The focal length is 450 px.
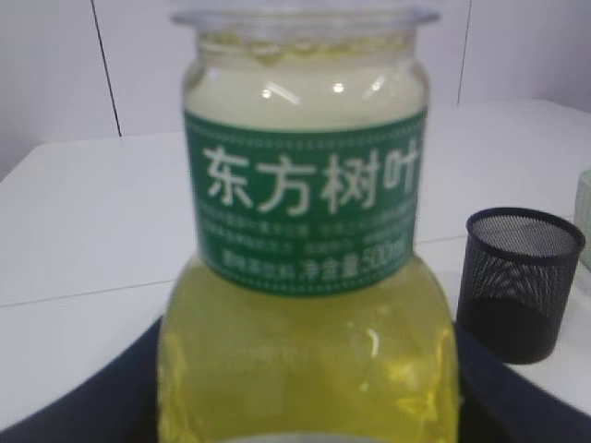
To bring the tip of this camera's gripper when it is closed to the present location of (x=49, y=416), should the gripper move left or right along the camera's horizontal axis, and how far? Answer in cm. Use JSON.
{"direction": "left", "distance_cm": 3.9}

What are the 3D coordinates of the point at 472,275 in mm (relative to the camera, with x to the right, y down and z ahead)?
(139, 55, 360)

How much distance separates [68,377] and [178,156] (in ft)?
1.761

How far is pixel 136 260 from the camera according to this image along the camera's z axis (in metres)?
0.530

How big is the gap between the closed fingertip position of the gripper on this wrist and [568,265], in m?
0.284

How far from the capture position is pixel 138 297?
0.466m

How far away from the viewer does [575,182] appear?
0.673m

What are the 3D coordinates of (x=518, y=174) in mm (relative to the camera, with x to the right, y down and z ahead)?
(344, -48, 707)

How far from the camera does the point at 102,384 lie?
0.078m

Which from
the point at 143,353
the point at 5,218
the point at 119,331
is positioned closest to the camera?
the point at 143,353

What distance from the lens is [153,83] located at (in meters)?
0.944

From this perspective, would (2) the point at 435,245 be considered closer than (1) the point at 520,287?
No

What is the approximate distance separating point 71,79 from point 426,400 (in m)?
0.988

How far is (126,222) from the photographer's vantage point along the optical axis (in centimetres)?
62.1

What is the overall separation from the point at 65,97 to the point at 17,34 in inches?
5.31

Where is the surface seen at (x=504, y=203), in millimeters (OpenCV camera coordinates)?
(284, -4, 621)

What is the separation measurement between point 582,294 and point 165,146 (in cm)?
74.7

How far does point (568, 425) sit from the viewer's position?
0.065 metres

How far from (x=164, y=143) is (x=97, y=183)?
20.8cm

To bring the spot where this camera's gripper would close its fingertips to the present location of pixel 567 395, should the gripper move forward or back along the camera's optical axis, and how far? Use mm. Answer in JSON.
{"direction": "forward", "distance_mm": 214}

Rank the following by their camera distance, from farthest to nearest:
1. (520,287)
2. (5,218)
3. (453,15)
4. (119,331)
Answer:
(453,15)
(5,218)
(119,331)
(520,287)

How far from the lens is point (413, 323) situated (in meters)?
0.103

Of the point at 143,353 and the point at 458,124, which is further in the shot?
the point at 458,124

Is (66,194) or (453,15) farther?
(453,15)

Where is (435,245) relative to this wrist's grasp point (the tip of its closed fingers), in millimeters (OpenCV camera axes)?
(160, 14, 411)

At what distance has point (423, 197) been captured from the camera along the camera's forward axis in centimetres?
65.1
